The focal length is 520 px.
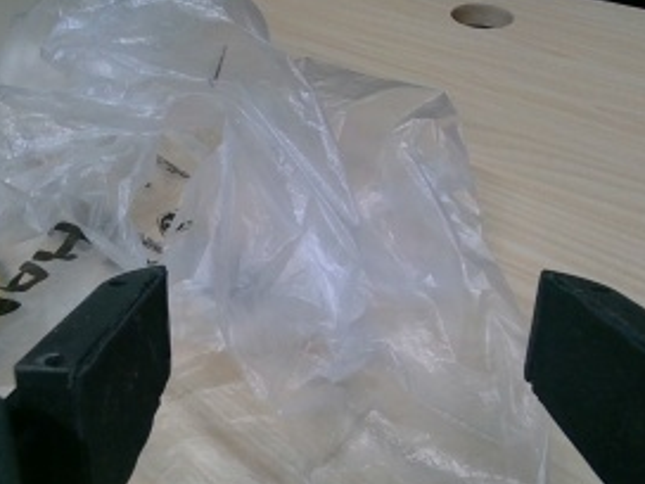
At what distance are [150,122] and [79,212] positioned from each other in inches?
1.90

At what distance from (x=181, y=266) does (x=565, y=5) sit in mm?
413

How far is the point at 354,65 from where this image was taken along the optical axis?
0.374 m

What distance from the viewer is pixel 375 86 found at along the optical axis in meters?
0.247

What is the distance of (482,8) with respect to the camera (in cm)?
44.3

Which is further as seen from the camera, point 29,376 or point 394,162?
point 394,162

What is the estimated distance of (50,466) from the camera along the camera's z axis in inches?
2.47

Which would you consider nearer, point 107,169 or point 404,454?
point 404,454

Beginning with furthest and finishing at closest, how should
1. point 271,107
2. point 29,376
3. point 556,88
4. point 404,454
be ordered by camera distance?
point 556,88, point 271,107, point 404,454, point 29,376

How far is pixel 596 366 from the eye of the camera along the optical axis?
80 mm

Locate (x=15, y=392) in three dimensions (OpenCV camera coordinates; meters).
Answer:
(-0.039, 0.019, 0.062)

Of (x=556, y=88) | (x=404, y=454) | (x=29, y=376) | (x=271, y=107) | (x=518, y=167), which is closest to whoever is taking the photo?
(x=29, y=376)

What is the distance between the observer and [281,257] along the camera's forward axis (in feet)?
0.624

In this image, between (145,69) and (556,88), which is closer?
(145,69)

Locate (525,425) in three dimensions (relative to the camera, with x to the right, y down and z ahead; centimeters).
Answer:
(6.4, 5.8, 16.3)

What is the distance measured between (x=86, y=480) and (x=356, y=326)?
128 millimetres

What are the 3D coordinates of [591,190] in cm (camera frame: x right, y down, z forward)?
(14.0, -2.6, 27.5)

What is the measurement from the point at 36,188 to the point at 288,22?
0.285m

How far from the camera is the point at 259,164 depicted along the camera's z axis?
20.2cm

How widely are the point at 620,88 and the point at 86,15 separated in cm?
32.2

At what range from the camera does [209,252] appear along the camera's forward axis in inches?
7.54

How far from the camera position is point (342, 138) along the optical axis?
23.1 centimetres

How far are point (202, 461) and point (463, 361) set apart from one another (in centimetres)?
9.9
